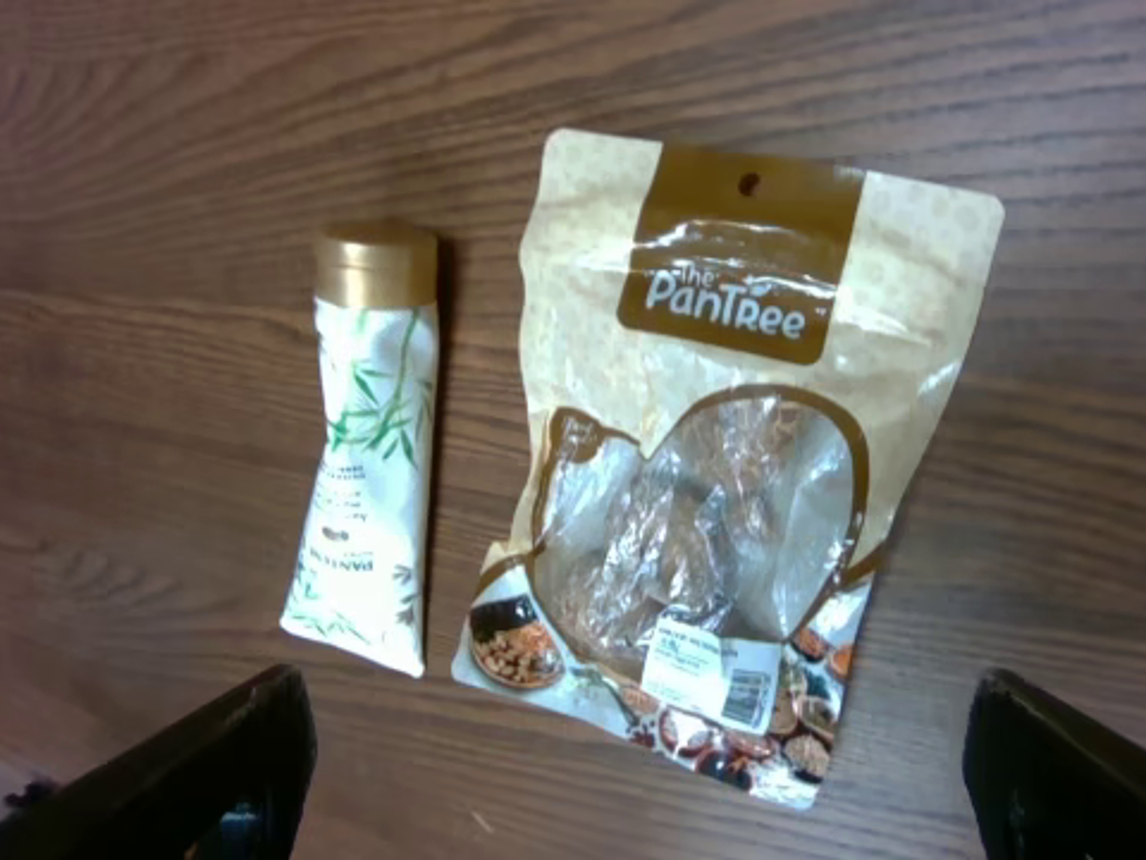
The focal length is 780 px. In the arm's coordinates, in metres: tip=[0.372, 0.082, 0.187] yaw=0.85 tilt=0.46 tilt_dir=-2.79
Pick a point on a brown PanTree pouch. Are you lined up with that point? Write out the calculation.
Brown PanTree pouch: at (755, 283)
Spot straight below the gripper: (853, 426)
Offset right in the picture ≈ -0.034 m
Offset up in the picture ≈ 0.048 m
Picture right, in the arm's axes = (cos(yaw), sin(yaw)) = (cos(0.85), sin(0.85)) = (0.660, 0.751)
Picture up, in the arm's axes = (-sin(yaw), cos(yaw)) = (-0.751, 0.660)
Move = offset right × picture right + offset up × picture up = -0.034 × (0.660, 0.751) + 0.048 × (-0.751, 0.660) = (-0.058, 0.006) m
Goal = tip + move = (0.372, 0.082) + (-0.058, 0.006) = (0.314, 0.088) m
Distance to move = √((-0.058)² + 0.006²) = 0.058 m
Lined up (within 0.02 m)? 0.058 ≥ 0.02, so no
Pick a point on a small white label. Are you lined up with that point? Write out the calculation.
Small white label: at (715, 677)
Spot straight below the gripper: (853, 426)
Offset right in the picture ≈ -0.042 m
Offset up in the picture ≈ -0.095 m
Picture right, in the arm's axes = (cos(yaw), sin(yaw)) = (cos(0.85), sin(0.85)) = (0.660, 0.751)
Picture up, in the arm's axes = (-sin(yaw), cos(yaw)) = (-0.751, 0.660)
Move = offset right × picture right + offset up × picture up = -0.042 × (0.660, 0.751) + (-0.095) × (-0.751, 0.660) = (0.044, -0.094) m
Goal = tip + move = (0.372, 0.082) + (0.044, -0.094) = (0.416, -0.012) m
Distance to move = √(0.044² + (-0.094)²) = 0.104 m
Lined up (within 0.02 m)? 0.104 ≥ 0.02, so no
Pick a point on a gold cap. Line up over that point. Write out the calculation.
Gold cap: at (373, 254)
Spot straight below the gripper: (853, 426)
Offset right in the picture ≈ -0.178 m
Offset up in the picture ≈ 0.055 m
Picture right, in the arm's axes = (cos(yaw), sin(yaw)) = (cos(0.85), sin(0.85)) = (0.660, 0.751)
Picture up, in the arm's axes = (-sin(yaw), cos(yaw)) = (-0.751, 0.660)
Move = offset right × picture right + offset up × picture up = -0.178 × (0.660, 0.751) + 0.055 × (-0.751, 0.660) = (-0.159, -0.097) m
Goal = tip + move = (0.372, 0.082) + (-0.159, -0.097) = (0.213, -0.015) m
Distance to move = √((-0.159)² + (-0.097)²) = 0.186 m
Already lined up (within 0.02 m)? 0.186 ≥ 0.02, so no
